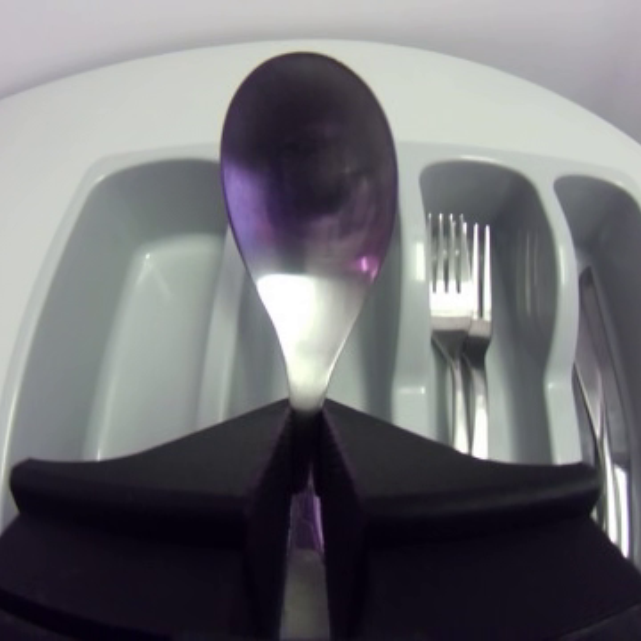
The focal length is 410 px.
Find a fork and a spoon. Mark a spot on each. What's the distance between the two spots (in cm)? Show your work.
Fork: at (453, 283), depth ≈ 18.0 cm
Spoon: at (310, 175), depth ≈ 7.8 cm
Offset across the image ≈ 6.8 cm
Depth offset = 18.0 − 7.8 = 10.2 cm
Distance = √(offset across the image² + depth offset²) = √(6.8² + 10.2²) = 12.3 cm
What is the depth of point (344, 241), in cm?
8.3
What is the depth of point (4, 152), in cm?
30.4
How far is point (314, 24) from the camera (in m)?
0.360
